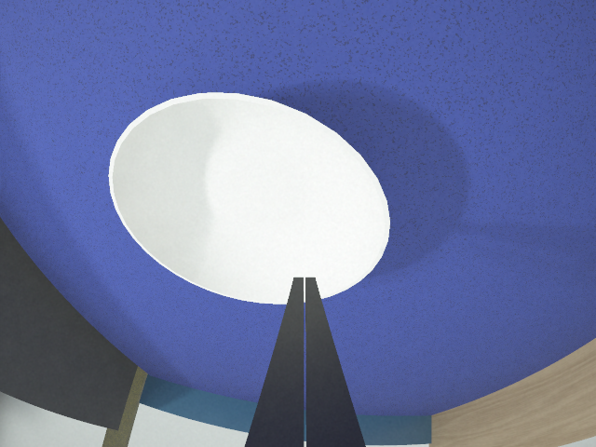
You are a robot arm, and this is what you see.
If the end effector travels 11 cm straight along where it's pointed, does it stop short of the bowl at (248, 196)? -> nope
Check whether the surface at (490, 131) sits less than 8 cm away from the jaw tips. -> nope
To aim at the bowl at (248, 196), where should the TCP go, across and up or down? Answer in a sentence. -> That's 4.2 cm to the left and 1.6 cm up.
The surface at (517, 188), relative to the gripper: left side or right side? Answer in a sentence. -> I'm going with right.
